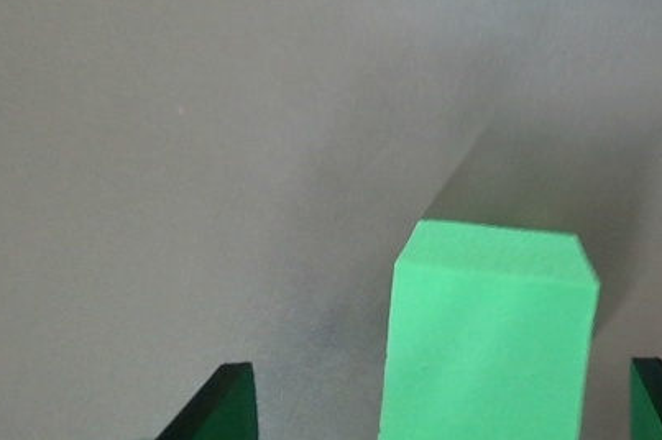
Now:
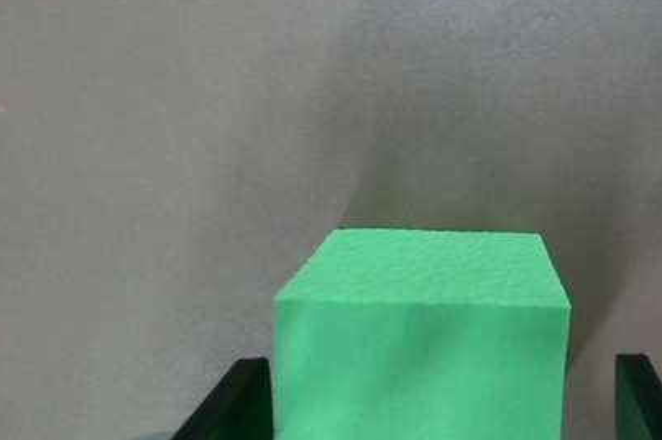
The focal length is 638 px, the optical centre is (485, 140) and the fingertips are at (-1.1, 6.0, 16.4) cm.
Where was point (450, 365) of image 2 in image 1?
[509, 321]
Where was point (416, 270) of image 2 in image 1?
[487, 254]
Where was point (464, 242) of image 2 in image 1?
[519, 237]
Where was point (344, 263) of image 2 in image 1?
[435, 245]
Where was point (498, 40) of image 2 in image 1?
[555, 86]
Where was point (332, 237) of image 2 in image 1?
[420, 225]
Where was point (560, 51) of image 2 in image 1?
[602, 98]
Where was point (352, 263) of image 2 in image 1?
[441, 245]
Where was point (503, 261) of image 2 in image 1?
[550, 253]
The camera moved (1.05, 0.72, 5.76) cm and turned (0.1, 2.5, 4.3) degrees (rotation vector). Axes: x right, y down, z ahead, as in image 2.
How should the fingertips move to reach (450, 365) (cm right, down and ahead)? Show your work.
In image 1: (509, 321)
Lens distortion: small
Corrected for the turn = (509, 321) rotated by (-0.1, -2.5, -4.3) degrees = (495, 321)
Disparity in x = 495 - 450 = 45 px
Pixels from centre = 495 - 485 = 10 px
Depth = (focal length × move right - pixels from centre × move ahead) / disparity = (638 × 1.05 - 10 × 5.76) / 45 = (669.9 - 57.6) / 45 = 612.3 / 45 = 13.6 cm
Right of the camera = (x - centre x) × depth / focal length = (450 - 485) × 13.6 / 638 = -0.7 cm
Down from the camera = (y - centre y) × depth / focal length = (365 - 140) × 13.6 / 638 = 4.8 cm
Offset = (right, down, depth) - fingertips = (-0.7, 4.8, 13.6) - (-1.1, 6.0, 16.4) = (0.4, -1.2, -2.8) cm
If I closed now, would that point be between the fingertips? maybe
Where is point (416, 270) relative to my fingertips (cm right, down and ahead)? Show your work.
In image 1: (487, 254)
Lens distortion: small
Corrected for the turn = (487, 254) rotated by (-0.1, -2.5, -4.3) degrees = (468, 256)
Disparity in x = 468 - 416 = 52 px
Pixels from centre = 468 - 485 = -17 px
Depth = (focal length × move right - pixels from centre × move ahead) / disparity = (638 × 1.05 - (-17) × 5.76) / 52 = (669.9 - (-97.92)) / 52 = 767.82 / 52 = 14.8 cm
Right of the camera = (x - centre x) × depth / focal length = (416 - 485) × 14.8 / 638 = -1.6 cm
Down from the camera = (y - centre y) × depth / focal length = (270 - 140) × 14.8 / 638 = 3.0 cm
Offset = (right, down, depth) - fingertips = (-1.6, 3.0, 14.8) - (-1.1, 6.0, 16.4) = (-0.5, -3.0, -1.6) cm
If I closed now, would that point be between the fingertips? no
